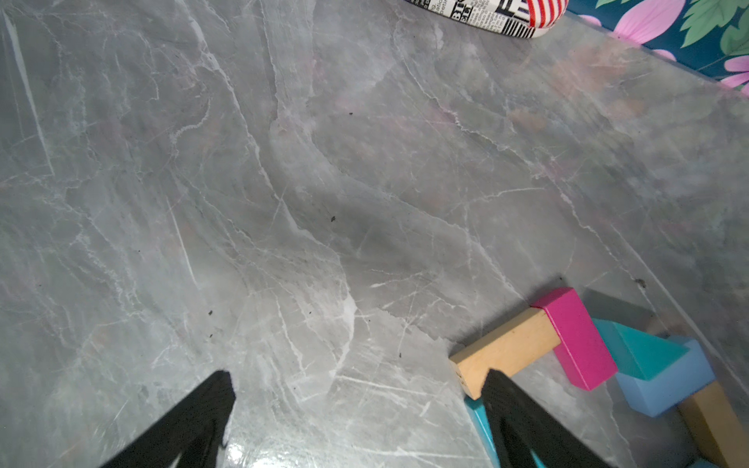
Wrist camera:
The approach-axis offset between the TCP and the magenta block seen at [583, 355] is 7 centimeters.
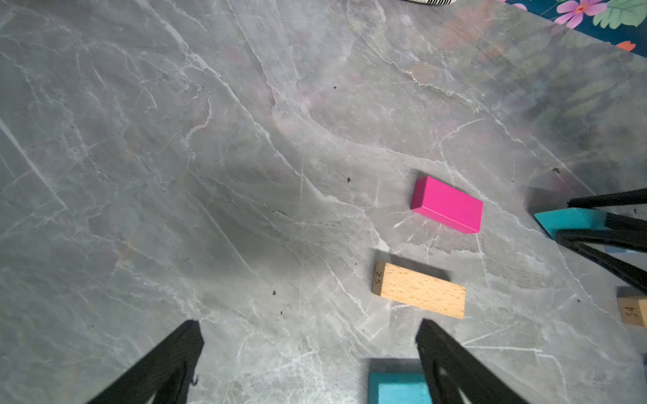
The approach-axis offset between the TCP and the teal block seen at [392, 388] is 3 centimeters.
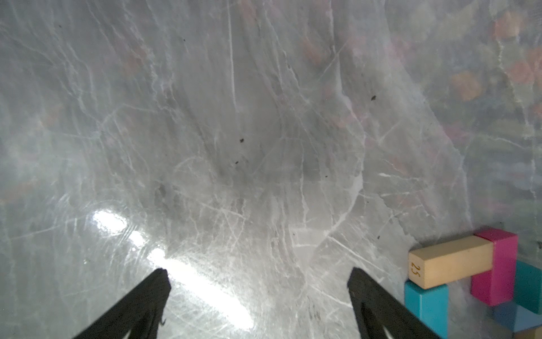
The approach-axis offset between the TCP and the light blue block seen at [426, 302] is 3 centimeters.
